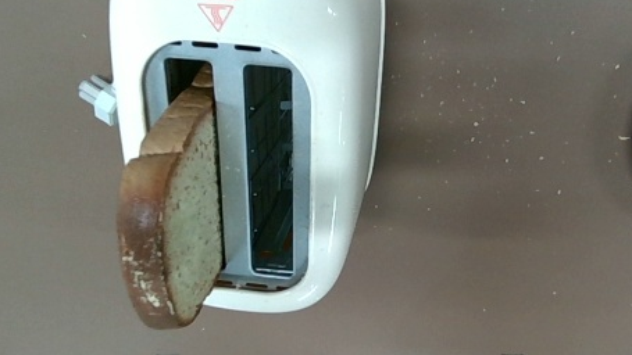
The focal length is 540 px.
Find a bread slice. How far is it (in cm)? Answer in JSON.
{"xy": [170, 205], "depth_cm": 23.3}
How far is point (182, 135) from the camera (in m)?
0.251
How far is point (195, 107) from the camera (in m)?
0.271
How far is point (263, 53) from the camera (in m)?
0.266
